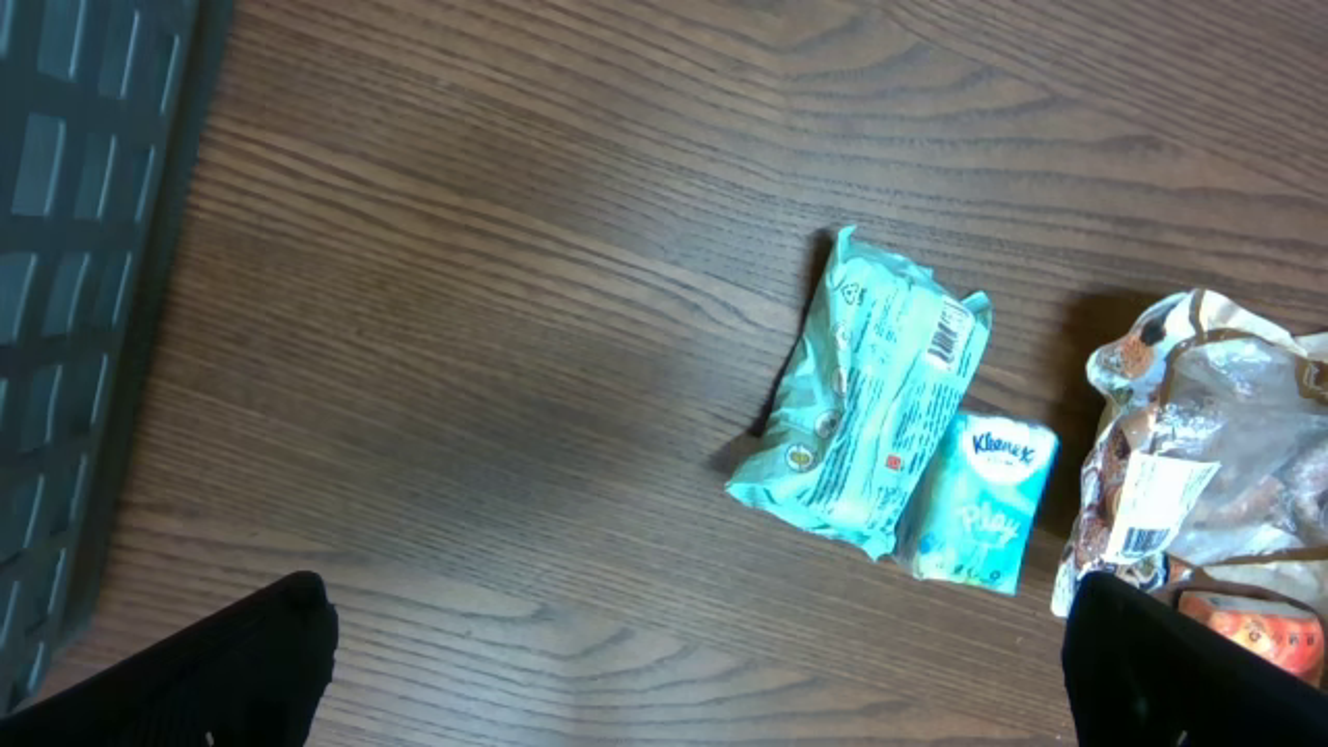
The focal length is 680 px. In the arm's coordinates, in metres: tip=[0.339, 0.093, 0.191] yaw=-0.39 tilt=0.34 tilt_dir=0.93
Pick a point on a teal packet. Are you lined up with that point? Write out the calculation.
Teal packet: pixel (893, 343)
Spot straight below the gripper: (624, 396)
Gap right in the image ≈ 0.109 m
Gap up in the image ≈ 0.025 m
Image right, in the arm's axes = (cos(yaw), sin(yaw)) = (cos(-0.39), sin(-0.39)) = (0.925, -0.380)
Image up, in the arm's axes = (-sin(yaw), cos(yaw)) = (0.380, 0.925)
Move = gap right · image right + gap up · image up = 0.109 · (0.925, -0.380) + 0.025 · (0.380, 0.925) = (0.110, -0.018) m
Goal = tip + move = (0.339, 0.093) + (0.110, -0.018) = (0.449, 0.075) m
Distance to move = √(0.110² + (-0.018)²) = 0.111 m
Lined up (within 0.02 m)? 0.111 ≥ 0.02, so no
